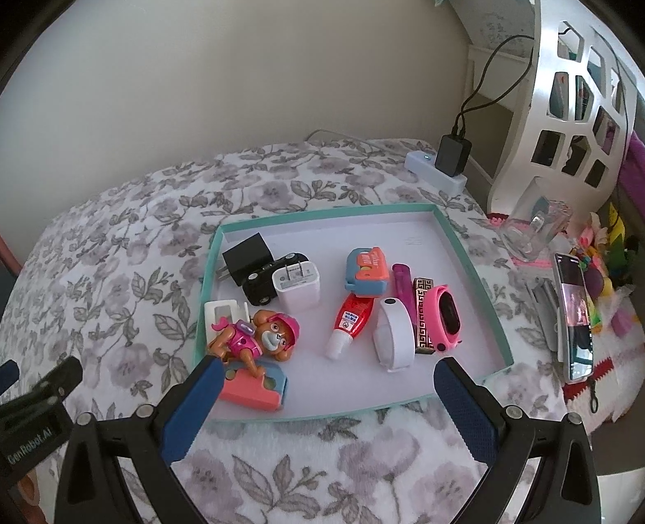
Depth-wise, which is further back, the point at (544,304) or the point at (435,182)? the point at (435,182)
Estimate the distance between the camera and the point at (292,495). [mm] A rough figure will do. 140 mm
Give me the depth of the point at (323,441). [mm] A rough figure will do. 173 mm
Work out which of the point at (529,310) and the point at (165,195) is closer to the camera. the point at (529,310)
Using depth, how far is the point at (358,383) from the point at (544,304) in mm? A rough figure will do. 278 mm
Given 380 mm, is the point at (358,383) nearer the camera than that? (yes/no) yes
I'm wondering how far the point at (165,195) is from the point at (323,441). [mm] A rough figure will do. 495 mm
